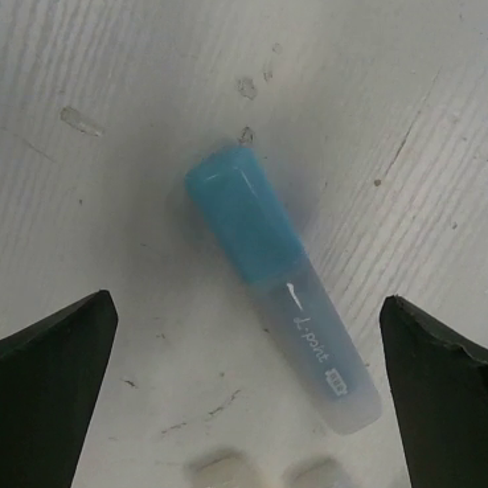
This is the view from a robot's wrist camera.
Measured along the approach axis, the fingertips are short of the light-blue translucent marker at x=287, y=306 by 0.5 in.
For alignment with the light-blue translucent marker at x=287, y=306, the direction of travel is right.
